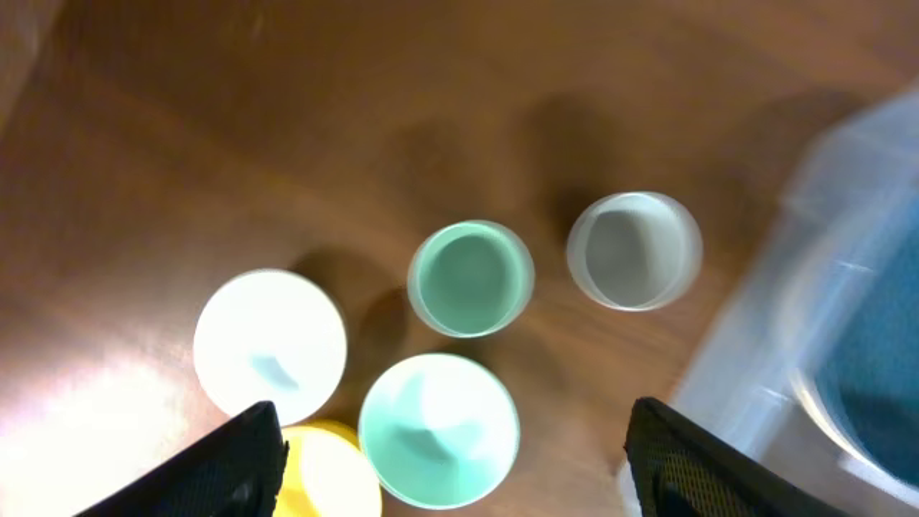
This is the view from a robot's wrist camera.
Prompt: Going by the picture, should the white cup at (636, 237) be shifted left or right to make it more off-centre?
Response: right

Prompt: If the image were rotated 180 degrees, which side would the white cup at (636, 237) be on, left or right?
Response: left

